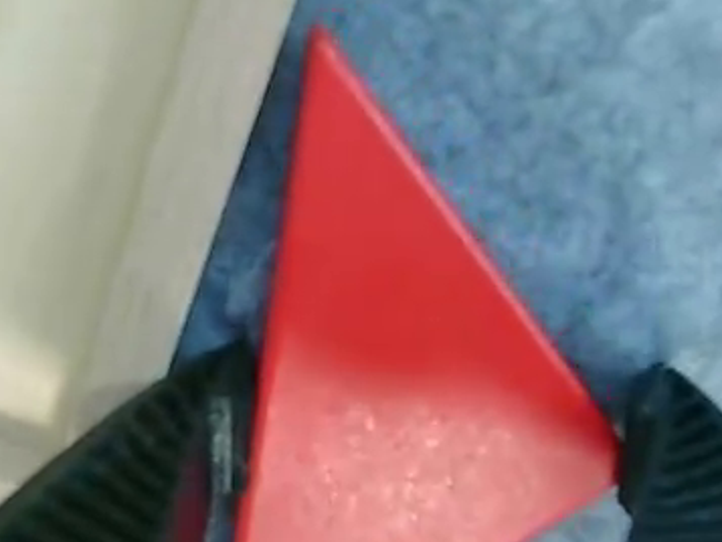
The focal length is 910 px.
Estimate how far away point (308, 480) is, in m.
0.114
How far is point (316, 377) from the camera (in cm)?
10.9
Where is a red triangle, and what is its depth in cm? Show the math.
Pixel: (427, 433)
Endpoints: (264, 360), (598, 410)
Span in pixels = √((598 - 264)² + (410 - 360)²) = 338 px
Physical span ≈ 4.1 cm
Depth = focal length · physical span / span in pixels = 910 · 4.1 / 338 = 11.0 cm
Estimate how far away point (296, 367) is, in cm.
10.9
